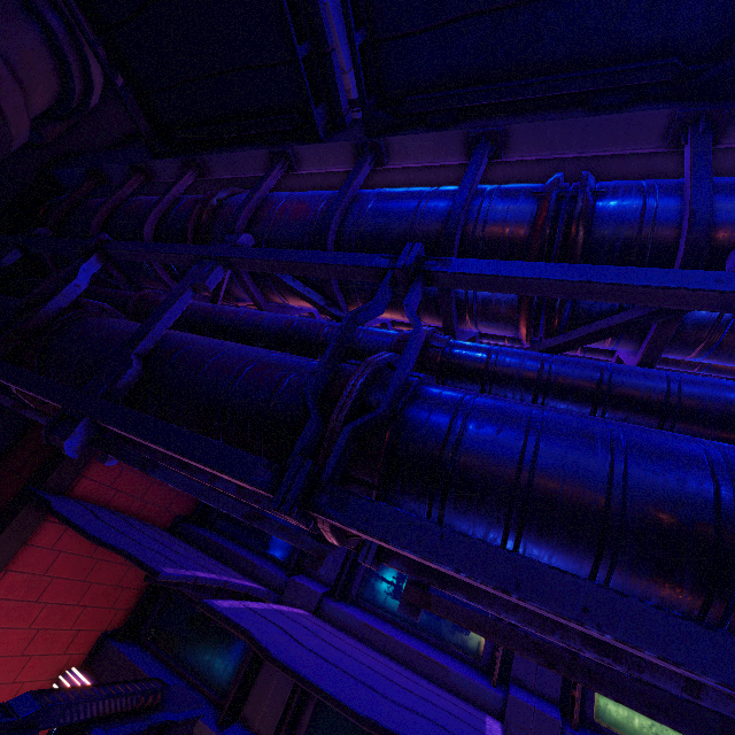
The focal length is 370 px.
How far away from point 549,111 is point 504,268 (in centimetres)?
240

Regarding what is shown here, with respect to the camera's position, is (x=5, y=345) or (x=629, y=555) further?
(x=5, y=345)

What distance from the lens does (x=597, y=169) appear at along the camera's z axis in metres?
4.18

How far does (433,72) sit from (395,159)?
99cm

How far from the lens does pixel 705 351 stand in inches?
135

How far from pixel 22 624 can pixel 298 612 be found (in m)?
5.94

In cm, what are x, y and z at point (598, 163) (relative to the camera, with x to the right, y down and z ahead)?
(260, -229, 413)

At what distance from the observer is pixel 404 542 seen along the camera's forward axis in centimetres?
200

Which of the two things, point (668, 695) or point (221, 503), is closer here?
point (668, 695)

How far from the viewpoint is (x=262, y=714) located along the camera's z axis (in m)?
7.91

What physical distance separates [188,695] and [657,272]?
393 cm

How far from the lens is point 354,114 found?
28188 mm

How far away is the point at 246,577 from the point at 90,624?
13.0ft

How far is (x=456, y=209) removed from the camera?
376 cm

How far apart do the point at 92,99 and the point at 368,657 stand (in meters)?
11.8

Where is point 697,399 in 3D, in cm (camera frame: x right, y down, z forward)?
(268, 26, 298)

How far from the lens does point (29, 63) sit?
6.21 metres

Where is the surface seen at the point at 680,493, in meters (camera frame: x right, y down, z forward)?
(1.73, 0.70, 2.03)

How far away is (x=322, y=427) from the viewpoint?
2.73m

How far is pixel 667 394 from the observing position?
306 cm

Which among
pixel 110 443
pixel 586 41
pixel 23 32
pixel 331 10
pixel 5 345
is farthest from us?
pixel 331 10

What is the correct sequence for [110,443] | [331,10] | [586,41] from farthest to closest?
[331,10] → [586,41] → [110,443]

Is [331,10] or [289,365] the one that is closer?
[289,365]
